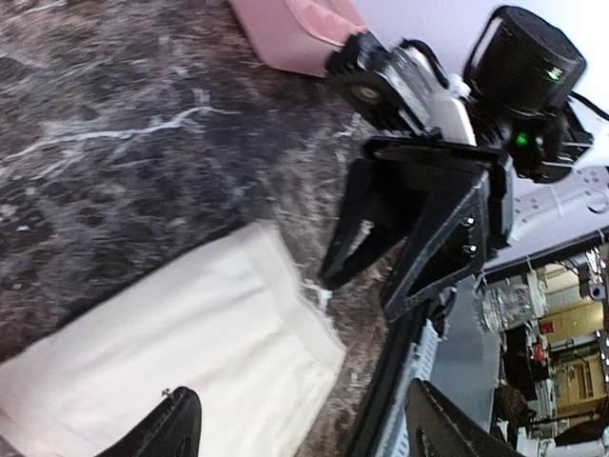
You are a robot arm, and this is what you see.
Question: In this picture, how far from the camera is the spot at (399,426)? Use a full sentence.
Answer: The camera sees the spot at (399,426) at a depth of 33.3 cm.

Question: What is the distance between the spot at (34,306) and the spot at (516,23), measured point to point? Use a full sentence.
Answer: Between the spot at (34,306) and the spot at (516,23), the distance is 34.0 cm.

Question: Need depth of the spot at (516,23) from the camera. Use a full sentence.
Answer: The distance from the camera to the spot at (516,23) is 14.7 cm.

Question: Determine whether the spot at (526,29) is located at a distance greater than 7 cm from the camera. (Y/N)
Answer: Y

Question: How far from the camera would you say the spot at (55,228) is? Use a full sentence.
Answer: Looking through the camera, the spot at (55,228) is about 16.5 cm away.

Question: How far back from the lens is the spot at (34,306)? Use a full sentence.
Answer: The distance from the camera to the spot at (34,306) is 14.2 cm.

